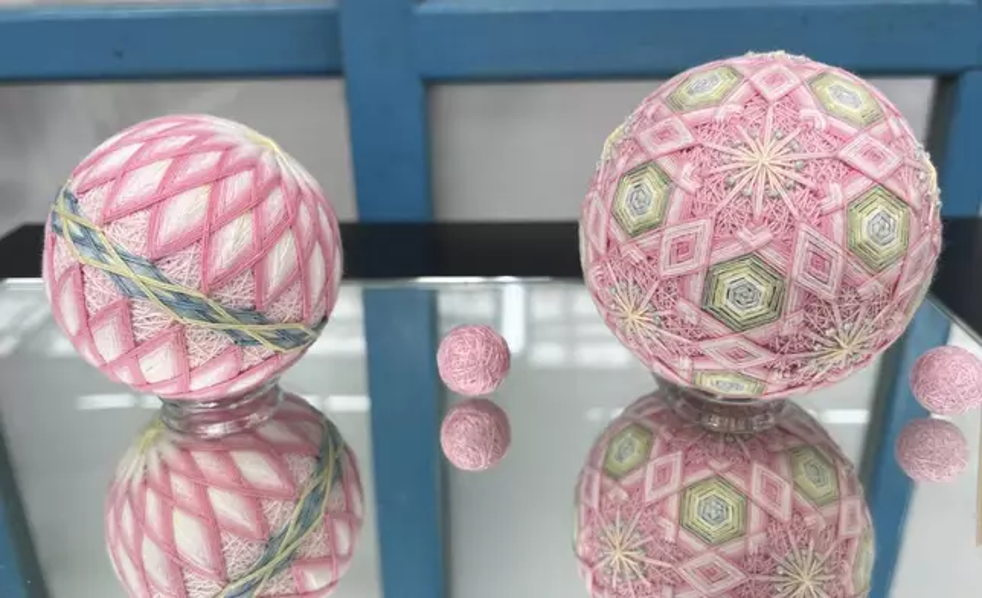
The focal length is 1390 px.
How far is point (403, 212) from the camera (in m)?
0.513
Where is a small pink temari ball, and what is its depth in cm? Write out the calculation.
Location: (760, 226)
Opposite edges: (589, 287), (930, 165)
Apparent size = √((930 - 589)² + (287 - 165)²) = 362 px
Physical size ≈ 8.6 cm
Distance = focal length · physical size / apparent size = 1390 · 8.6 / 362 = 33.0 cm
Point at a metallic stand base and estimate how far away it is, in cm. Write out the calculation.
Location: (723, 411)
Opposite edges: (665, 398), (778, 420)
Apparent size = √((778 - 665)² + (420 - 398)²) = 115 px
Physical size ≈ 3.2 cm
Distance = focal length · physical size / apparent size = 1390 · 3.2 / 115 = 38.7 cm
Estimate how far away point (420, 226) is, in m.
0.515
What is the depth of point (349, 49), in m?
0.473
